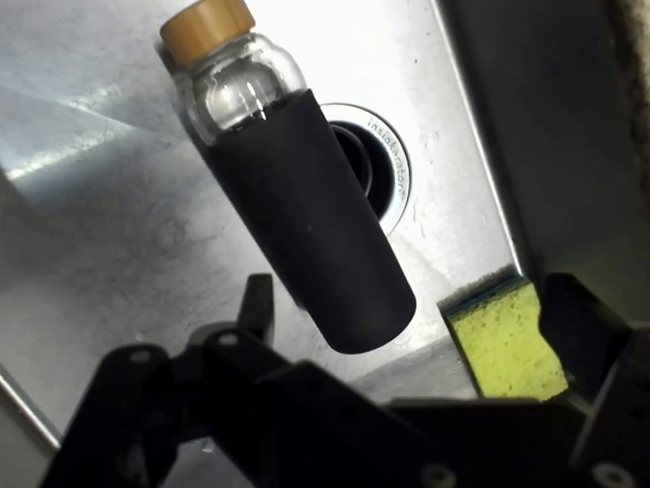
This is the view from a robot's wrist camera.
A straight line from the round drain at pixel column 394, row 162 to the flat yellow-green sponge at pixel column 508, row 342 would be 18.9 cm long.
A straight line from point column 36, row 402 to point column 62, row 391 would be 1.8 cm long.
A straight line from point column 567, row 256 to point column 482, row 80 would be 14.1 cm long.
A straight line from point column 368, row 127 to point column 53, row 179 would be 22.0 cm long.
Of point column 53, row 179 and the flat yellow-green sponge at pixel column 508, row 342, the more remote from the camera is the flat yellow-green sponge at pixel column 508, row 342.
The round drain at pixel column 394, row 162 is at a depth of 38.1 cm.
